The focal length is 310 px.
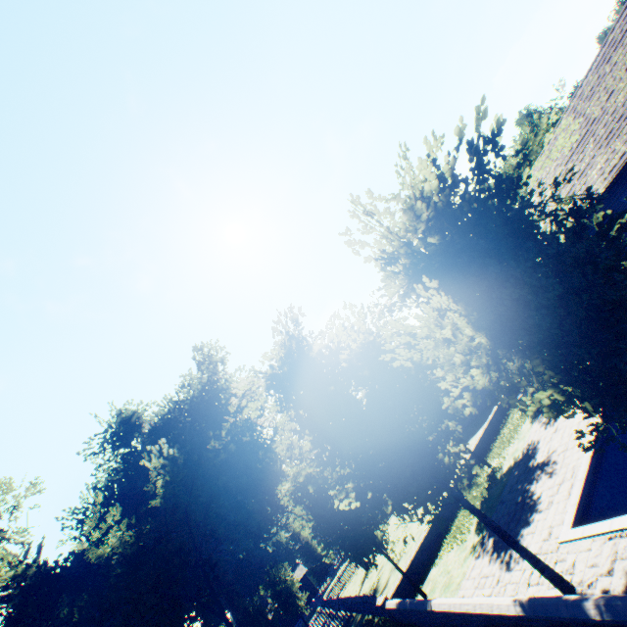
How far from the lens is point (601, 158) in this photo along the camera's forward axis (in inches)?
672

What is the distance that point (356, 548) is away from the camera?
1405 cm

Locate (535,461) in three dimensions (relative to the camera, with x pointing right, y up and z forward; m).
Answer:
(8.50, -5.68, 12.01)

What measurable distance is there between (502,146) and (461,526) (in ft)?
54.9

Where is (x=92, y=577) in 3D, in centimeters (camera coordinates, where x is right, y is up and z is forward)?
(-2029, -2425, 2880)

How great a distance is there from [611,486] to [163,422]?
4285 centimetres

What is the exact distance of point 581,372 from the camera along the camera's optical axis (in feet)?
9.29

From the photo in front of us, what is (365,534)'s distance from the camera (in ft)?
46.3

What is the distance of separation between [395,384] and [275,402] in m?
3.56

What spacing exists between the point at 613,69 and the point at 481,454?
73.8ft

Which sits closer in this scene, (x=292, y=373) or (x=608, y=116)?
(x=292, y=373)

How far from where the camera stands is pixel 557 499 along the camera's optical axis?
8977 millimetres

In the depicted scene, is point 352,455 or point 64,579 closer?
point 352,455

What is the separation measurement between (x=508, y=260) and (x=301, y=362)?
22.8ft

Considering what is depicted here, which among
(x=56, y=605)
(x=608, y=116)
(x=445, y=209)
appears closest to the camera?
(x=445, y=209)

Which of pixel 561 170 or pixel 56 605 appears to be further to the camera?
pixel 56 605

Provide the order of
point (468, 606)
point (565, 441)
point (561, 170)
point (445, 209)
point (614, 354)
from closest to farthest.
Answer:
point (614, 354)
point (445, 209)
point (468, 606)
point (565, 441)
point (561, 170)

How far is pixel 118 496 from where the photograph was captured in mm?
36250

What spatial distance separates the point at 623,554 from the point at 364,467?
4.94 metres

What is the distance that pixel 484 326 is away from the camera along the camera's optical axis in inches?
121

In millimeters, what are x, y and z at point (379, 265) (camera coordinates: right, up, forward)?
(977, 717, 4633)

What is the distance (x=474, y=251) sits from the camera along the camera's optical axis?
3.51 metres

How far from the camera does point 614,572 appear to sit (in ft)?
18.9
